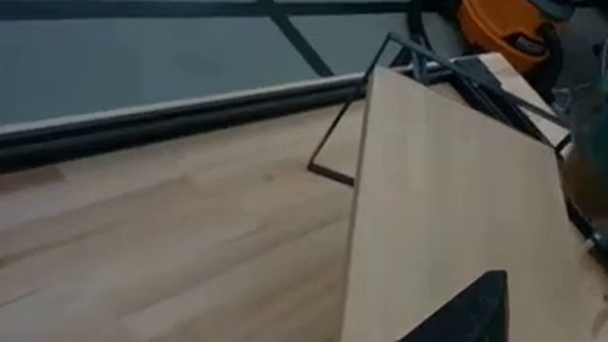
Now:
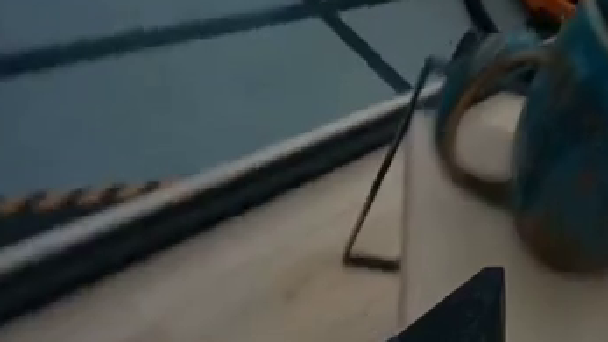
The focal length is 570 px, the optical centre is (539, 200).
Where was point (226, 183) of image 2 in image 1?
[235, 102]
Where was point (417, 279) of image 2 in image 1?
[369, 144]
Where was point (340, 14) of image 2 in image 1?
[290, 18]
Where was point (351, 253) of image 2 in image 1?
[313, 164]
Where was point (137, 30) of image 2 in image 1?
[91, 0]
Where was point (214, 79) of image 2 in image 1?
[162, 57]
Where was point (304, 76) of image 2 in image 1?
[248, 68]
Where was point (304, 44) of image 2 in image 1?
[252, 40]
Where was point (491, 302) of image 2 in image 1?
on the gripper
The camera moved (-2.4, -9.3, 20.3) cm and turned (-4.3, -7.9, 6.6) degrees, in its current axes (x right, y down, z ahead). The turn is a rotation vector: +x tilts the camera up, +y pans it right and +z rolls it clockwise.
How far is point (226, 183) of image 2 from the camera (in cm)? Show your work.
Match in image 1: (235, 102)
Lens distortion: small
Corrected for the turn = (235, 102) rotated by (4.3, 7.9, -6.6) degrees = (315, 95)
Disparity in x = 315 - 226 = 89 px
Pixels from centre = 315 - 539 = -224 px
Depth = (focal length × move right - pixels from centre × move ahead) / disparity = (570 × (-2.4) - (-224) × 20.3) / 89 = (-1368 - (-4547.2)) / 89 = 3179.2 / 89 = 35.7 cm
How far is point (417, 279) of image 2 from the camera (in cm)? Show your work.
Match in image 1: (369, 144)
Lens distortion: small
Corrected for the turn = (369, 144) rotated by (4.3, 7.9, -6.6) degrees = (443, 118)
Disparity in y = 118 - 279 = -161 px
Pixels from centre = 118 - 200 = -82 px
Depth = (focal length × move down - pixels from centre × move ahead) / disparity = (570 × (-9.3) - (-82) × 20.3) / (-161) = (-5301 - (-1664.6)) / (-161) = -3636.4 / (-161) = 22.6 cm
